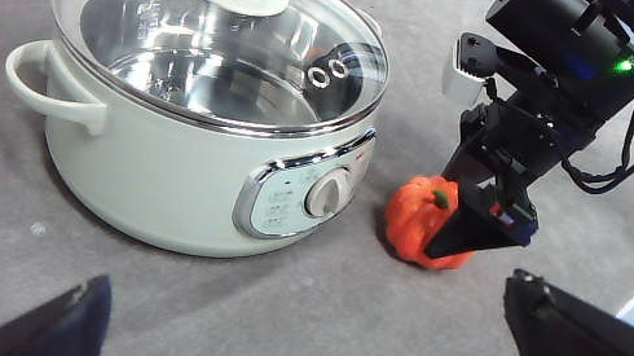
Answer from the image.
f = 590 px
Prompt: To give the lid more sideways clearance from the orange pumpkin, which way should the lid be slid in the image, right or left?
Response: left

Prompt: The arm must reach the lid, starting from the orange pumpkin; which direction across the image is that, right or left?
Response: left

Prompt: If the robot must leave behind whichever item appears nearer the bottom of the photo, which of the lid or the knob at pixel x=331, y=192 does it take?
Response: the lid

